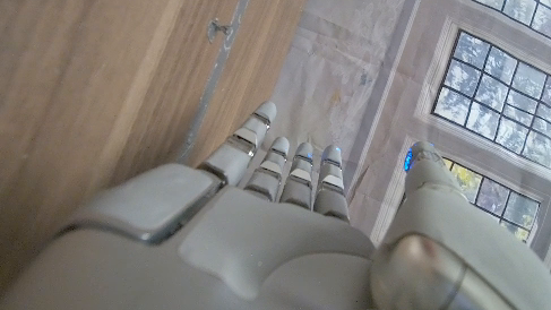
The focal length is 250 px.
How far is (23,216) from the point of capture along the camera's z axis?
109mm

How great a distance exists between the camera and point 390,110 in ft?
1.456

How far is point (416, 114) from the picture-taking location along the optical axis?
0.437m

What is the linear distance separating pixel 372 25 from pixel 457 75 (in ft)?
0.610

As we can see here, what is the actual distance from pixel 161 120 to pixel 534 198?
0.635 m

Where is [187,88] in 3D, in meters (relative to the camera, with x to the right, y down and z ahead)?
(-0.060, -0.043, 0.185)

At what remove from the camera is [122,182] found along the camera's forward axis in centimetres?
15.6

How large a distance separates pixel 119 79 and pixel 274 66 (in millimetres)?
311

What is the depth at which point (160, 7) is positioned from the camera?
132 mm

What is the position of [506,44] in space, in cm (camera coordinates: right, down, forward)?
(45.4, -20.1, 42.6)

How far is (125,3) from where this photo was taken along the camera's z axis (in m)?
0.113

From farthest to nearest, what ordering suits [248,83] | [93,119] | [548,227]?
[548,227] → [248,83] → [93,119]

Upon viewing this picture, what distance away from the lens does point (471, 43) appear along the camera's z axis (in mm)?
431

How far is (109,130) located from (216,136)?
14.3 cm

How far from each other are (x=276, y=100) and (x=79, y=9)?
0.390m

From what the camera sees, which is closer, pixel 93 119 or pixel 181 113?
pixel 93 119

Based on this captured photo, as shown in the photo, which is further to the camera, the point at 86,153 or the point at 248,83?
the point at 248,83

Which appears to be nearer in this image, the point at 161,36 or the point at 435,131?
the point at 161,36

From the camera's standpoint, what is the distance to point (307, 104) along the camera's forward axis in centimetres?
46.8

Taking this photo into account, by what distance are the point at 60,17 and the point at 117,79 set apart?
1.31 inches

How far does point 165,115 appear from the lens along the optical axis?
0.568 ft

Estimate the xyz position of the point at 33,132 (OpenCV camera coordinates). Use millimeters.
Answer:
(-82, -7, 100)

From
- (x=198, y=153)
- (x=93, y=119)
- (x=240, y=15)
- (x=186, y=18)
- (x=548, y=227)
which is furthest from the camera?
(x=548, y=227)
